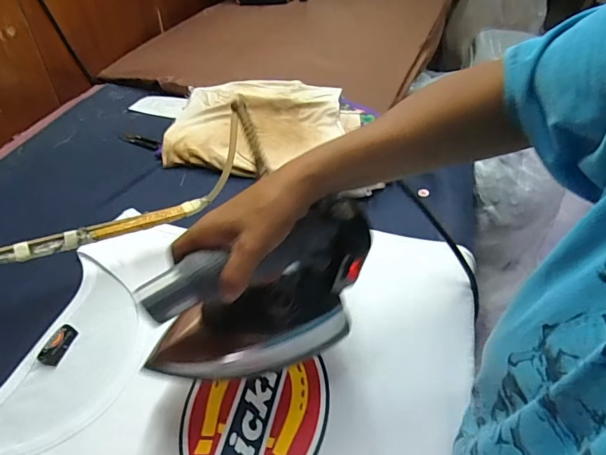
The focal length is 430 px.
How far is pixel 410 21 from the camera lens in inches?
58.20

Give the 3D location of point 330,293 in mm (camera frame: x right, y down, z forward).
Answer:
(25, 60, 399)

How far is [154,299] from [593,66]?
1.068 feet

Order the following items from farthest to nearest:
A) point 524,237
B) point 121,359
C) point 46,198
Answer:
point 524,237 > point 46,198 > point 121,359

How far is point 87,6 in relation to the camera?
3.018 feet

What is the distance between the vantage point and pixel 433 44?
44.06 inches

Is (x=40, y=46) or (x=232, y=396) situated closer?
(x=232, y=396)

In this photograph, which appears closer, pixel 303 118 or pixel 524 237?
pixel 303 118

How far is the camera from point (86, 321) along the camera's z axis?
50.2cm

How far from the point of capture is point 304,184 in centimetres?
31.3

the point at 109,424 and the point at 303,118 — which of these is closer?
the point at 109,424

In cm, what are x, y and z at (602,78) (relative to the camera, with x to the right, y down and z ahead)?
(17.4, -8.8, 25.0)

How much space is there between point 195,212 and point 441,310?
1.084ft

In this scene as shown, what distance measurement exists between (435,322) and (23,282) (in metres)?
0.519

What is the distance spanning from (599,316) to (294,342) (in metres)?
0.239

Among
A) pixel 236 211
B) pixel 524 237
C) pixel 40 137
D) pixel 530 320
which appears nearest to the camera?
pixel 530 320

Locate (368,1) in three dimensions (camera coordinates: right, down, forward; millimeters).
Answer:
(213, -741, 1359)

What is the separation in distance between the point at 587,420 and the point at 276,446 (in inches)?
10.68

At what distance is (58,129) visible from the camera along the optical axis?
2.589 feet

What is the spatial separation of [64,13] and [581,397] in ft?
3.612

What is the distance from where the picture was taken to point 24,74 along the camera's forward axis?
77.3cm

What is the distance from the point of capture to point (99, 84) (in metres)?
0.938

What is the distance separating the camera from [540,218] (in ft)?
2.733
